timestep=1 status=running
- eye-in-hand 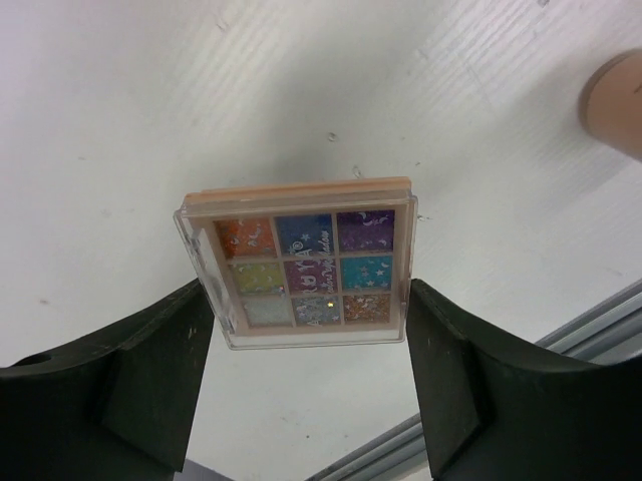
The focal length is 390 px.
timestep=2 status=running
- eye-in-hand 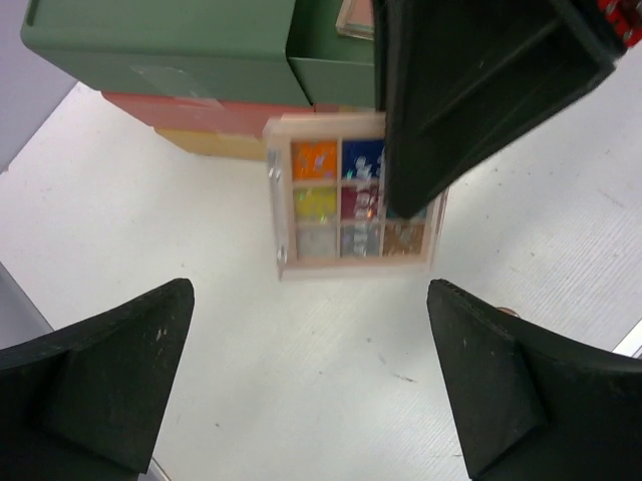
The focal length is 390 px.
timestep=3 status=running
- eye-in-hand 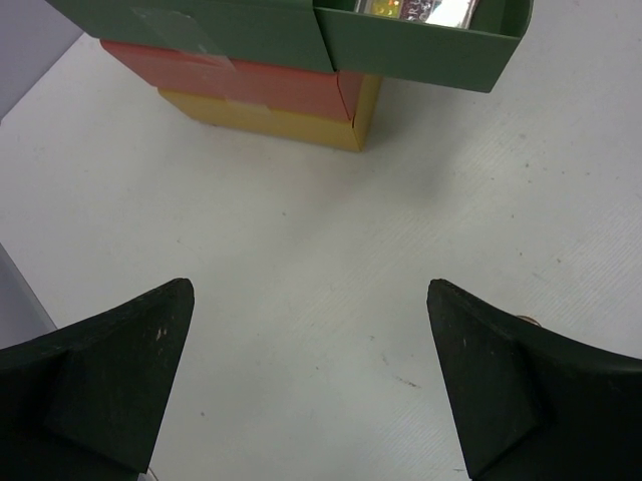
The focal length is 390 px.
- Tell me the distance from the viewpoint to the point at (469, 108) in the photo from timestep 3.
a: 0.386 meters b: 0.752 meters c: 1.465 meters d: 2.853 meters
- a: 0.386 meters
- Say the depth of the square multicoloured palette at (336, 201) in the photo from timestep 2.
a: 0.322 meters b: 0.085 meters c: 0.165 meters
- c: 0.165 meters
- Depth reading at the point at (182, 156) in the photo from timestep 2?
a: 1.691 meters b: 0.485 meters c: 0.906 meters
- b: 0.485 meters
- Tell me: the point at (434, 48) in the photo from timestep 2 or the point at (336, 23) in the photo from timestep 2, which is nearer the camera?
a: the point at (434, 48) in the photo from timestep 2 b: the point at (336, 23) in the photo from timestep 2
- a: the point at (434, 48) in the photo from timestep 2
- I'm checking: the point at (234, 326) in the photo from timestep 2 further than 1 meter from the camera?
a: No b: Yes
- a: No
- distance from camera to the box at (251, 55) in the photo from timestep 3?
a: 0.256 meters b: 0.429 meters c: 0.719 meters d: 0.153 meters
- a: 0.256 meters
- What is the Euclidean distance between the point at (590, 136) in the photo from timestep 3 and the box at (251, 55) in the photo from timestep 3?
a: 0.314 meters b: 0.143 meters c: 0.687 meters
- a: 0.314 meters
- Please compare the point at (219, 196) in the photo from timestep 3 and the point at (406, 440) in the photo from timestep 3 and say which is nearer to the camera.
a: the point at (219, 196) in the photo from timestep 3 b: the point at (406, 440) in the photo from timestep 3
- b: the point at (406, 440) in the photo from timestep 3
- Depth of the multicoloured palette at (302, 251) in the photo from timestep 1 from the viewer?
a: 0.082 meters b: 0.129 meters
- b: 0.129 meters
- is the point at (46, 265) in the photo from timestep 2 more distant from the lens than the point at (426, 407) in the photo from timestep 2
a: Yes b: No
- a: Yes
